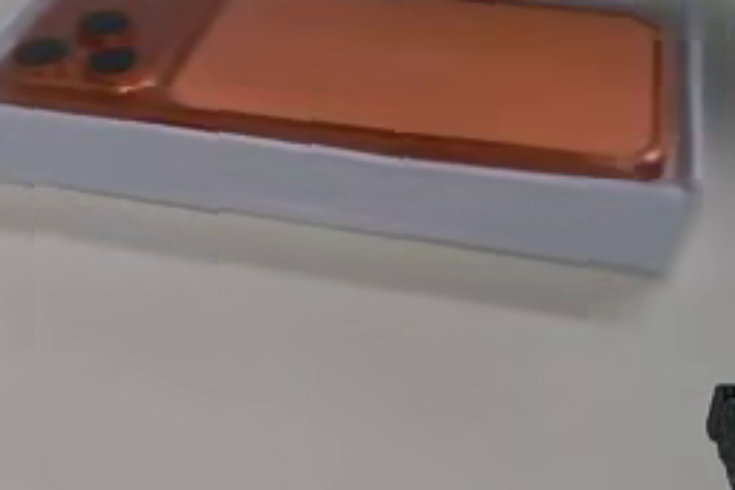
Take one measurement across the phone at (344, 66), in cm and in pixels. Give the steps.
Real size ≈ 15.8 cm
Edge pixels: (20, 35), (671, 99)
Size in pixels = √((671 − 20)² + (99 − 35)²) = 654 px
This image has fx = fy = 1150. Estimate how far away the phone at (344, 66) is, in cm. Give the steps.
Depth = focal length × real size / size in pixels = 1150 × 15.8 / 654 = 27.8 cm
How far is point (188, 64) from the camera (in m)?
0.28
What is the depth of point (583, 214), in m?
0.24
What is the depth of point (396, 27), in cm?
29.1
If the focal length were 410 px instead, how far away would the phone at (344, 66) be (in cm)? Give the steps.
Depth = focal length × real size / size in pixels = 410 × 15.8 / 654 = 9.9 cm
